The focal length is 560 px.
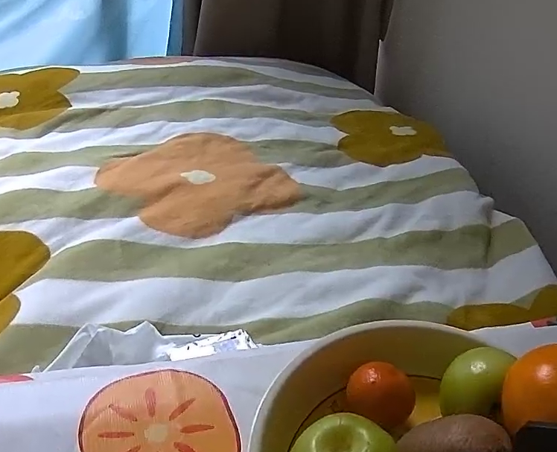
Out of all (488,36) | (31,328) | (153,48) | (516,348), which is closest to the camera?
(516,348)

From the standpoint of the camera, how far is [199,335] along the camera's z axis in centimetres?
53.0

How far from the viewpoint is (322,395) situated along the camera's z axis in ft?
0.896

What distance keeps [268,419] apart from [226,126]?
76.5cm

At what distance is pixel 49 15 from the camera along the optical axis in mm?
1297

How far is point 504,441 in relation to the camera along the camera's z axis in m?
0.209

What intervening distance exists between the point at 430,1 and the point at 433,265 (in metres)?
0.775

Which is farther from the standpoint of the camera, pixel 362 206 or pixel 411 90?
pixel 411 90

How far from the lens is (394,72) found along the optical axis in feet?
4.523

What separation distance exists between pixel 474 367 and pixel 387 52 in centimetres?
126.1

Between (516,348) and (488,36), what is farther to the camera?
(488,36)

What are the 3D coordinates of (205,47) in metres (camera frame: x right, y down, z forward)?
(-0.172, -0.463, 1.365)

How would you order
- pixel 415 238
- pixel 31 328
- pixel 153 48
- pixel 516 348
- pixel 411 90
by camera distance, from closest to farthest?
1. pixel 516 348
2. pixel 31 328
3. pixel 415 238
4. pixel 411 90
5. pixel 153 48

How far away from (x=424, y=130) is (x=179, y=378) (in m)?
0.869

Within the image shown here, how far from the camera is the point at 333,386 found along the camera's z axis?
278mm

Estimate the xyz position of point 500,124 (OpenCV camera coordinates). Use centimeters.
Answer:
(44.9, -22.3, 106.2)

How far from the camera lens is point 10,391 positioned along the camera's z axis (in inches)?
10.53

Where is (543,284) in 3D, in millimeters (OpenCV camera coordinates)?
(353, 60, 679)

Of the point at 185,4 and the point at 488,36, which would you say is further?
the point at 185,4

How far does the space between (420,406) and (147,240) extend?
1.510 ft

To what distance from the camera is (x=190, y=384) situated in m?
0.289

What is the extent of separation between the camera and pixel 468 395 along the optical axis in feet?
0.828

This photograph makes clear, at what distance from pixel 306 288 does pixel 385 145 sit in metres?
0.422
